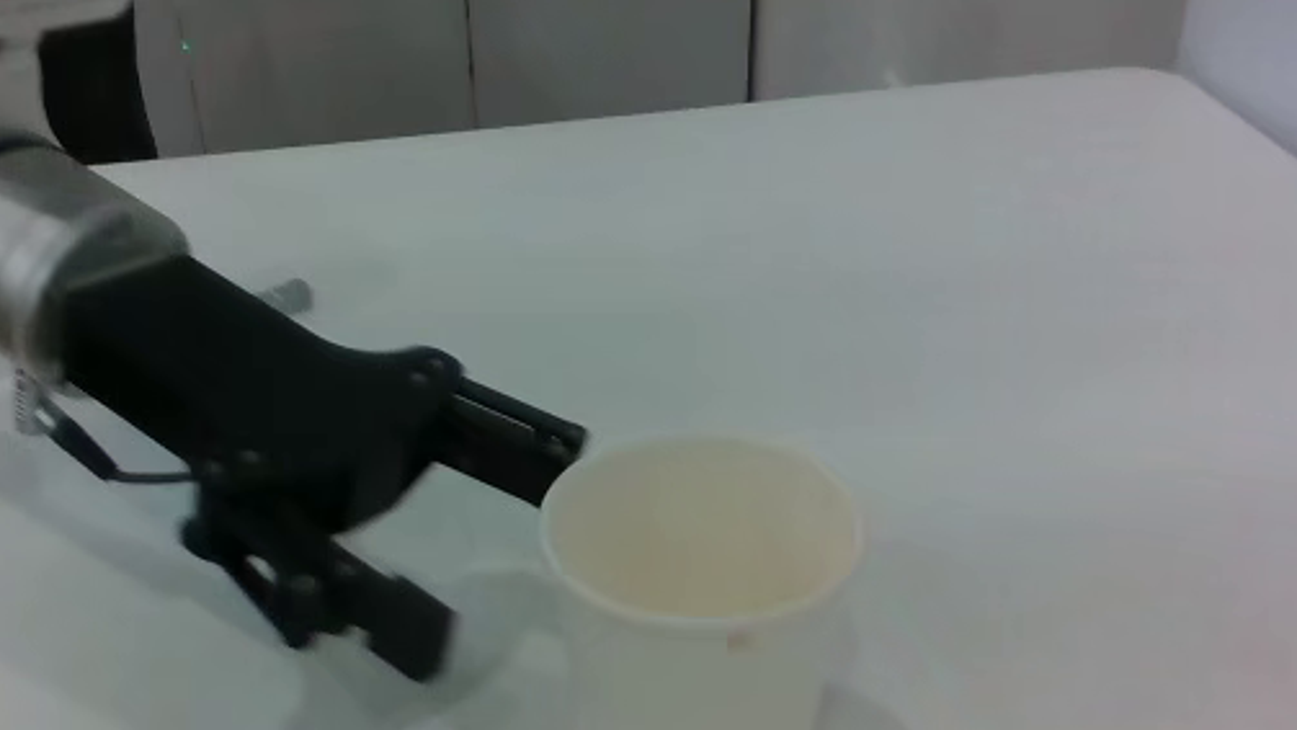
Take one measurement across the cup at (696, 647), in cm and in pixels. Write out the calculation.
Actual span ~ 5.7 cm
Edge pixels: (573, 647), (828, 647)
Span in the image = 828 - 573 = 255 px
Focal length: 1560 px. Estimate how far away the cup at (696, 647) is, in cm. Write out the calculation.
Depth = focal length * actual span / span in the image = 1560 * 5.7 / 255 = 34.9 cm
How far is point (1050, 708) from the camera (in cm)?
43.5
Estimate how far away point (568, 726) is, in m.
0.433
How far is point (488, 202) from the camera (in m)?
0.703
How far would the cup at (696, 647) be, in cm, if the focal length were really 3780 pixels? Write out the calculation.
Depth = focal length * actual span / span in the image = 3780 * 5.7 / 255 = 84.5 cm
